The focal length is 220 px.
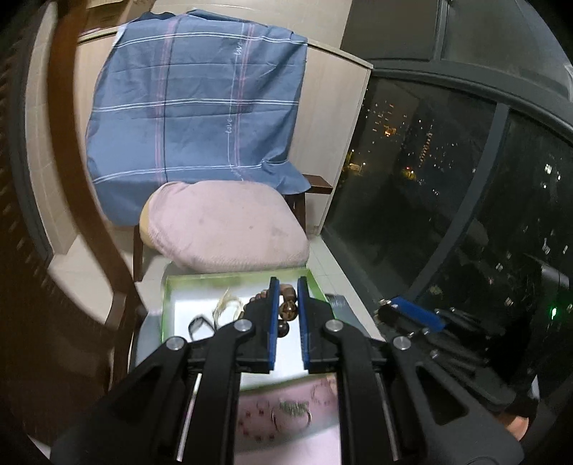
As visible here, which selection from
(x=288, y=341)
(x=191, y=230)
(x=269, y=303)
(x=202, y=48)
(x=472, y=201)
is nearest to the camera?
(x=269, y=303)

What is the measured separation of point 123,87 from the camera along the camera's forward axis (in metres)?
0.571

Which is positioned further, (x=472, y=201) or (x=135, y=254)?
(x=135, y=254)

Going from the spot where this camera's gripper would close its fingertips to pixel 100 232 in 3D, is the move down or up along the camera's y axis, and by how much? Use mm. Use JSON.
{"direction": "up", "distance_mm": 28}

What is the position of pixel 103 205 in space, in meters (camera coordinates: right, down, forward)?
(-0.729, -0.089, 0.648)

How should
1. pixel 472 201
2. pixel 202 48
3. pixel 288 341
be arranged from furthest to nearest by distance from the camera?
pixel 202 48
pixel 472 201
pixel 288 341

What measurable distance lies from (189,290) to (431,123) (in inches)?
37.81

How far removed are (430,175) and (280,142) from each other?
66.2cm

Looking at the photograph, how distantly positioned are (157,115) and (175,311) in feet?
2.533

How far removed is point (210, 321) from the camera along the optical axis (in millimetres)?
355

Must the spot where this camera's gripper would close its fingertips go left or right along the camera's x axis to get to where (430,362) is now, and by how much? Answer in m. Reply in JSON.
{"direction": "right", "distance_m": 0.048}

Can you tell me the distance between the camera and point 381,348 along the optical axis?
0.068 meters

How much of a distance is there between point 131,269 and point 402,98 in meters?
1.485

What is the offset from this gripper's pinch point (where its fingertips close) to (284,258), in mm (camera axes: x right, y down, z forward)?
(-5, 28, 311)

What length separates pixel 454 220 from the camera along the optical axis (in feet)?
1.894

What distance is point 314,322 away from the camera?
0.083 m

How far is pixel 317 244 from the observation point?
1.369m

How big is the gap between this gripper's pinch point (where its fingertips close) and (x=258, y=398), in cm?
26.0

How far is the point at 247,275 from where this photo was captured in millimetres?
384

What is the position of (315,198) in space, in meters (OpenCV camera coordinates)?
(0.169, -0.168, 1.273)

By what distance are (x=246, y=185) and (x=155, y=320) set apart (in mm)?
481

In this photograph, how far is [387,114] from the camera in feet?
2.899

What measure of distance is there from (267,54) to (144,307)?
969mm

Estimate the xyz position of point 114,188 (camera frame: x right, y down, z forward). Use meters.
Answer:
(-0.647, -0.147, 0.630)

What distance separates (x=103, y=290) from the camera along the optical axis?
2.285ft

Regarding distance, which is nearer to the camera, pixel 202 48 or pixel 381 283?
pixel 202 48
